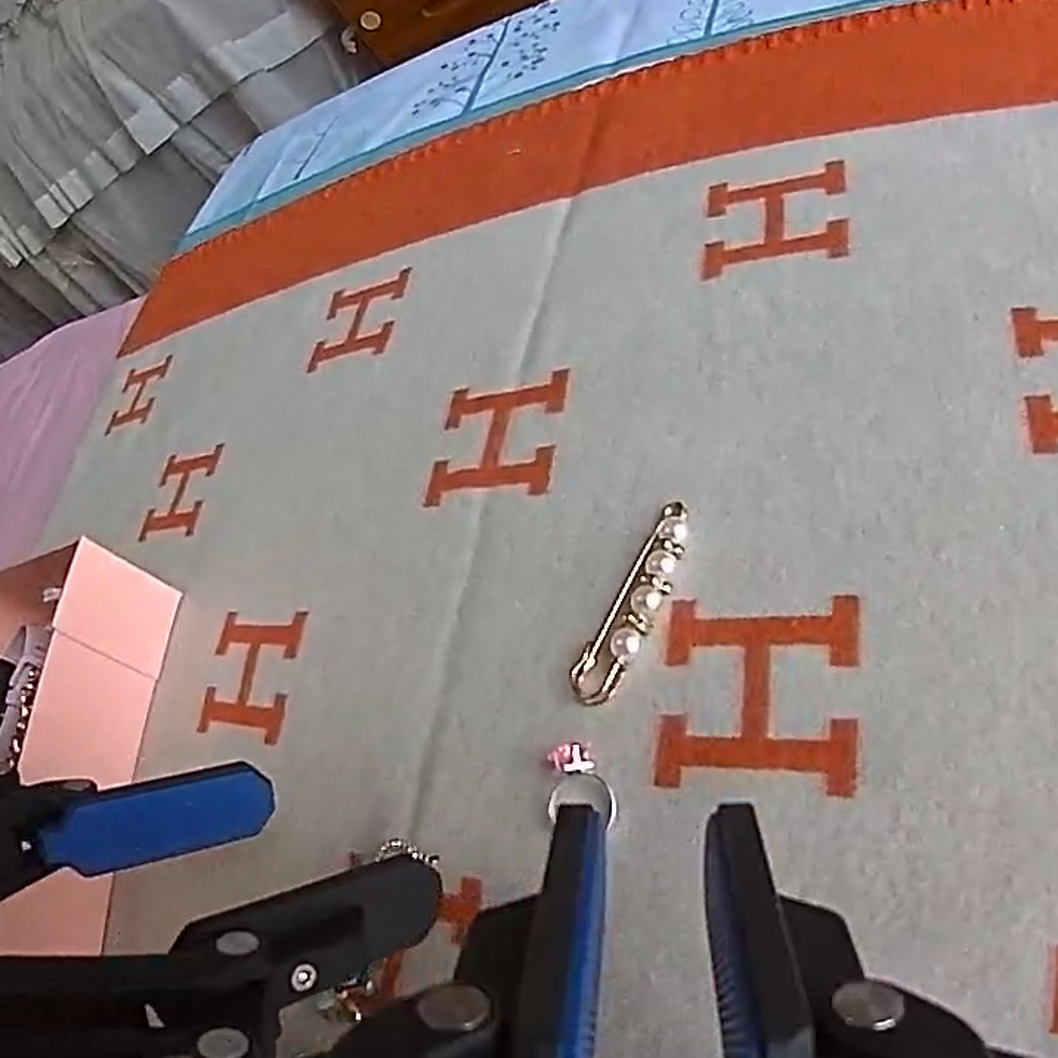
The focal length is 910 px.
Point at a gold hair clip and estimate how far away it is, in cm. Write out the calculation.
Position in the image: (646, 587)
Edges: (582, 702), (688, 514)
Span in pixels = sqrt((688 - 582)^2 + (702 - 514)^2) = 216 px
Real span: about 5.1 cm
Distance = focal length * real span / span in pixels = 910 * 5.1 / 216 = 21.5 cm
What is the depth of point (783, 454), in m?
0.217
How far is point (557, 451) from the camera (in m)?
0.251
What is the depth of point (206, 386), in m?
0.377
